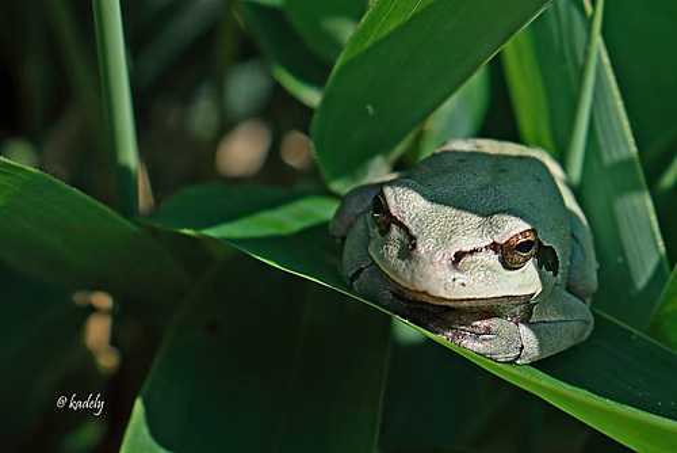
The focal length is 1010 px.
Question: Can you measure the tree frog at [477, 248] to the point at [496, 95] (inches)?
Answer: 1.5

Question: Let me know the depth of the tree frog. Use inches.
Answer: 3.7

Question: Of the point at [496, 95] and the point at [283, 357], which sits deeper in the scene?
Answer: point at [496, 95]

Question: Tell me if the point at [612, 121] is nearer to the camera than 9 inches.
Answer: Yes.

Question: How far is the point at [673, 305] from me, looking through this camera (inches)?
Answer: 3.8

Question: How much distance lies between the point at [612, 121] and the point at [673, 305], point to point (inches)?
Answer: 0.9

